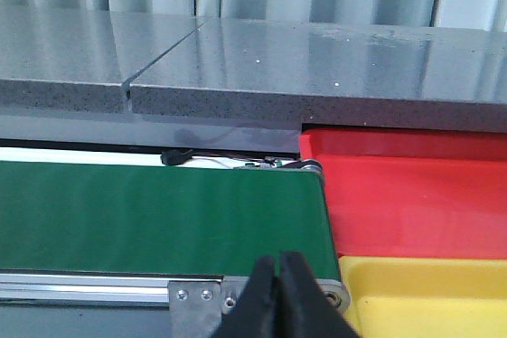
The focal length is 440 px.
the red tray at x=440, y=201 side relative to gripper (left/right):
Right.
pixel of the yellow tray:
x=458, y=314
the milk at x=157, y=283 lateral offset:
No milk visible.
